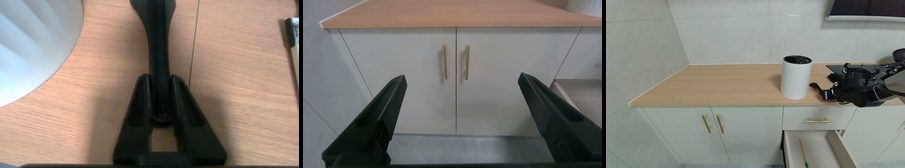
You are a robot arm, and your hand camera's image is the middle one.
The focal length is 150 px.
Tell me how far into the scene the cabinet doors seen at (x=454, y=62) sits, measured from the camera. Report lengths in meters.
0.566
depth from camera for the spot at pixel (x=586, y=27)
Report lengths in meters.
0.459
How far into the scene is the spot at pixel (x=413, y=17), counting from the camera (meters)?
0.495
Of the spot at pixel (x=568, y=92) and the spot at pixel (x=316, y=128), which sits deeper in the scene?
spot at pixel (x=568, y=92)
